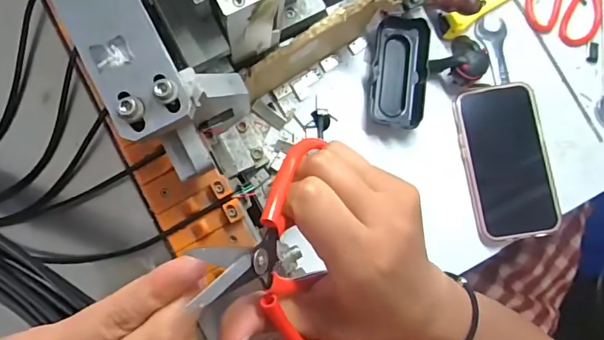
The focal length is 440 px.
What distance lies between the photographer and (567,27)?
477 millimetres

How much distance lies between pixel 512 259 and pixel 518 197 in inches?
4.81

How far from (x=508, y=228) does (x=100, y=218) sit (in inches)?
15.77

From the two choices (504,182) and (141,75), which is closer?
(141,75)

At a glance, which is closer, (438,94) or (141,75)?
(141,75)

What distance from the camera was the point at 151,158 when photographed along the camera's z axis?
29.9 cm

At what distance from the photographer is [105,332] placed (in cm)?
14.8

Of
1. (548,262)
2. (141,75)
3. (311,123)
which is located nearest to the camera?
(141,75)

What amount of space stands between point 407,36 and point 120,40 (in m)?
0.313

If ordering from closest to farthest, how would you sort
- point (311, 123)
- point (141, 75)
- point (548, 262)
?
1. point (141, 75)
2. point (311, 123)
3. point (548, 262)

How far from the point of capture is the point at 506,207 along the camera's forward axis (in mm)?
477

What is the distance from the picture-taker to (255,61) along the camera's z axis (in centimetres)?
34.6

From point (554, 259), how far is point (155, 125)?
1.788 feet

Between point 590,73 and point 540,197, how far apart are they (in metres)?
0.150

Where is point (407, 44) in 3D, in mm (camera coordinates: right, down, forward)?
(107, -129, 454)

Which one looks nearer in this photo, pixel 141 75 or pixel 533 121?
pixel 141 75

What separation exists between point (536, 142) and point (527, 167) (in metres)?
0.027

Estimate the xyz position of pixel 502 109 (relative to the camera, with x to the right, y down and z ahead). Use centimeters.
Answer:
(20.7, -6.3, 46.4)

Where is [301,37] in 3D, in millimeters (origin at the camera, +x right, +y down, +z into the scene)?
(-1, -106, 350)

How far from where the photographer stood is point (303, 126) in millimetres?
439

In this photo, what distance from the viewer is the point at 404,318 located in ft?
0.694

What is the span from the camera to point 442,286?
0.821ft

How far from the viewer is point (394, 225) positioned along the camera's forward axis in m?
0.198
